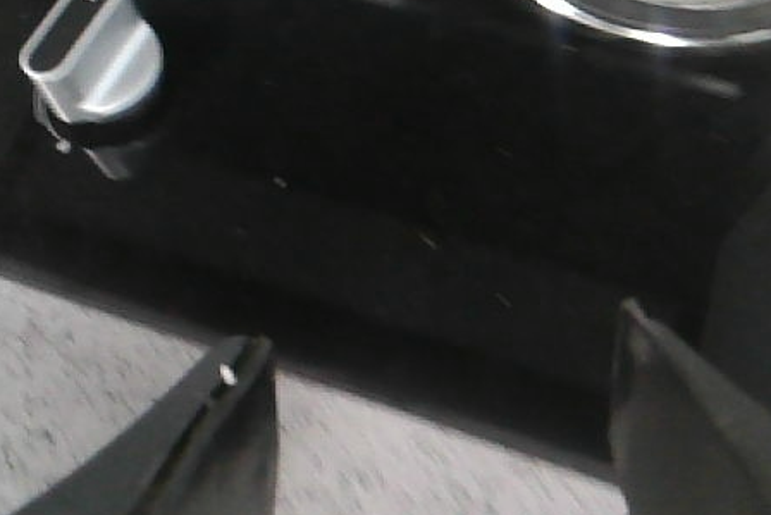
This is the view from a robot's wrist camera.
Operator: Does the knob @ (92,59) have a width larger than 2 centimeters? Reply YES or NO.
Robot: YES
Operator: Depth to the knob @ (92,59), please. Use centimeters. No need to be exact.
Robot: 27
